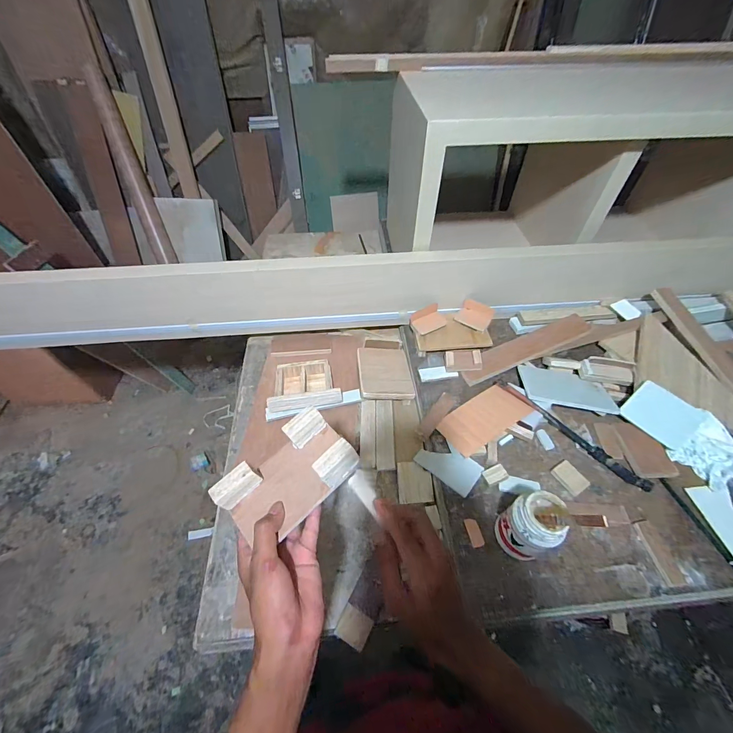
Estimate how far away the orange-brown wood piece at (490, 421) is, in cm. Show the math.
Edge pixels: (447, 442), (516, 397)
Real span: about 17.4 cm
Span in the image = sqrt((516 - 447)^2 + (442 - 397)^2) = 82 px
Focal length: about 340 px
Depth = focal length * real span / span in the image = 340 * 17.4 / 82 = 72.1 cm
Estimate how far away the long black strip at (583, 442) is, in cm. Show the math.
Edge pixels: (499, 386), (651, 490)
Real span: about 37.7 cm
Span in the image = sqrt((651 - 499)^2 + (490 - 386)^2) = 184 px
Depth = focal length * real span / span in the image = 340 * 37.7 / 184 = 69.7 cm
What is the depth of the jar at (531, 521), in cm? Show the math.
Edge pixels: (494, 525), (569, 525)
Real span: about 12.0 cm
Span in the image = 569 - 494 = 75 px
Depth = focal length * real span / span in the image = 340 * 12.0 / 75 = 54.4 cm
